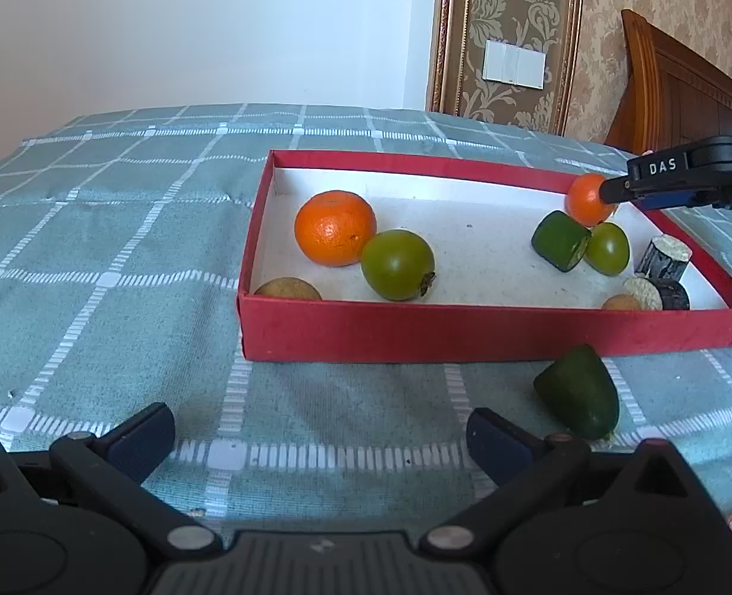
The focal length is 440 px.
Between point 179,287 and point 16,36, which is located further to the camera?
point 16,36

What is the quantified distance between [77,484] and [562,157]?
0.614 metres

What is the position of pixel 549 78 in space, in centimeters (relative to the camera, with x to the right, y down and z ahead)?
(44.4, -51.2, 89.4)

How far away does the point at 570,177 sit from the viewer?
1.141ft

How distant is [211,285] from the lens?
8.66 inches

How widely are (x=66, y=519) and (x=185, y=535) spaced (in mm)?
20

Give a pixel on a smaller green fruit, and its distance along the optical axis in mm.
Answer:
[608, 248], 263 mm

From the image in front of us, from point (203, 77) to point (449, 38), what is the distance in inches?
19.20

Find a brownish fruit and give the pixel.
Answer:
(287, 288)

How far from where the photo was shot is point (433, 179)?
33.2 cm

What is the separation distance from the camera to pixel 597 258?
0.882 ft

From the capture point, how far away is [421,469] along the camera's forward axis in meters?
0.145

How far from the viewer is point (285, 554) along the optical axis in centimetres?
5.6

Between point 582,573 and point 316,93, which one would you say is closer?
point 582,573

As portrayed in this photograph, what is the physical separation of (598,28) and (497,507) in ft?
4.216

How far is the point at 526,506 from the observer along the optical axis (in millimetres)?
70

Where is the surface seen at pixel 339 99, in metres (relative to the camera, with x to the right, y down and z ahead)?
(-0.047, -0.411, 0.855)

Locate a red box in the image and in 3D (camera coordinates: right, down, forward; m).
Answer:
(393, 330), at (0.011, 0.013, 0.172)

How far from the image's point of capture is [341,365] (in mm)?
184

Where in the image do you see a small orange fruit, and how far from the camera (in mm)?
(587, 199), 315 mm

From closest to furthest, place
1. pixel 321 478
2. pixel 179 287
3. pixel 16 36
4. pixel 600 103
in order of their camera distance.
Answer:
1. pixel 321 478
2. pixel 179 287
3. pixel 16 36
4. pixel 600 103

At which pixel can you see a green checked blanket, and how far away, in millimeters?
[54,259], 226 millimeters

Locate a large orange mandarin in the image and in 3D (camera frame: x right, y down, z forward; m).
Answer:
[335,227], at (-0.015, -0.035, 0.221)
